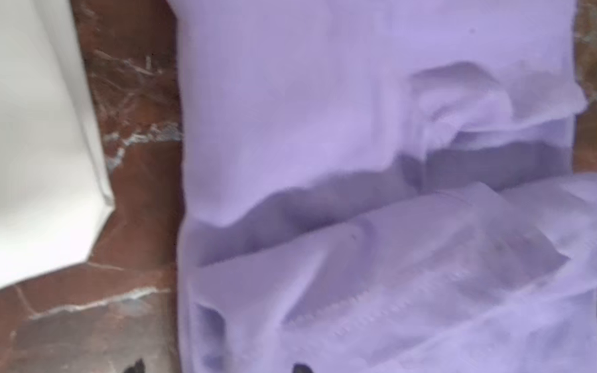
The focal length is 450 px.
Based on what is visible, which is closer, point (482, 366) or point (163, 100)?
point (163, 100)

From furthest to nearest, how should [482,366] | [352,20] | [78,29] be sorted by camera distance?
[482,366] > [352,20] > [78,29]

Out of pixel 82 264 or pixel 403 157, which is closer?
pixel 82 264

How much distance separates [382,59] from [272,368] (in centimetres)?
10.3

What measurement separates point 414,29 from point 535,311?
4.97 inches

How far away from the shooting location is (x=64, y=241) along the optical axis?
0.411ft

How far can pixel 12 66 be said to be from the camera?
10.6cm

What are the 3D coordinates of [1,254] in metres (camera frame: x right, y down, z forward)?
(-0.083, 0.018, 0.115)

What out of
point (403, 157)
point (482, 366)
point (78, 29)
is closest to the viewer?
point (78, 29)

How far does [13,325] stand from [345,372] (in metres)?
0.10

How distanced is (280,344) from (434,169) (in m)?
0.10

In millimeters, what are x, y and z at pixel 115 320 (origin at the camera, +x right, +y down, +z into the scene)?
(-64, 43, 153)

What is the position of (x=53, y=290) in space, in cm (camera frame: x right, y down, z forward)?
(-8.1, 3.2, 14.2)

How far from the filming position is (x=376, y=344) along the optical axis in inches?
5.74

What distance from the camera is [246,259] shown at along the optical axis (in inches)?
5.36

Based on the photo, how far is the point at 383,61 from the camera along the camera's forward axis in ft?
0.54

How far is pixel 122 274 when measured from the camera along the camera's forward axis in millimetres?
152

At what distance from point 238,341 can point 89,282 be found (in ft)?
0.19

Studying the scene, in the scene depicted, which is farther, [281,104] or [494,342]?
[494,342]

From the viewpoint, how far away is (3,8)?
0.338ft

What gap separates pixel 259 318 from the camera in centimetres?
12.7

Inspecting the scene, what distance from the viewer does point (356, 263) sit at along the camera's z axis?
146mm
